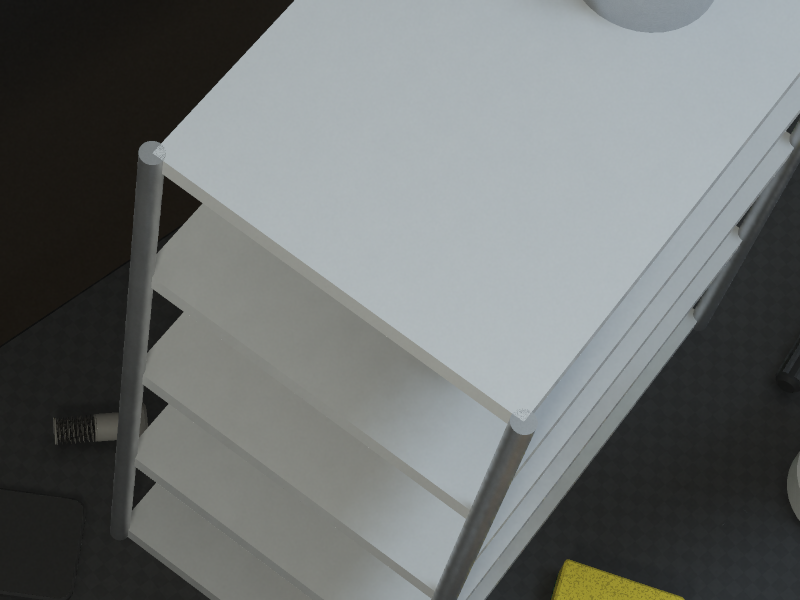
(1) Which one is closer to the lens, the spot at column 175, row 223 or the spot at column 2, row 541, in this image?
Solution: spot at column 2, row 541
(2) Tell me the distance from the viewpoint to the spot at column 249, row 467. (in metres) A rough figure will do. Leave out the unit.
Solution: 1.6
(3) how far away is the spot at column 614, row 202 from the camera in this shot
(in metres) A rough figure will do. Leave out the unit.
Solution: 1.3
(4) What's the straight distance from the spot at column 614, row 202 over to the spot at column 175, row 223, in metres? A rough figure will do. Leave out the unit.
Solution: 0.9
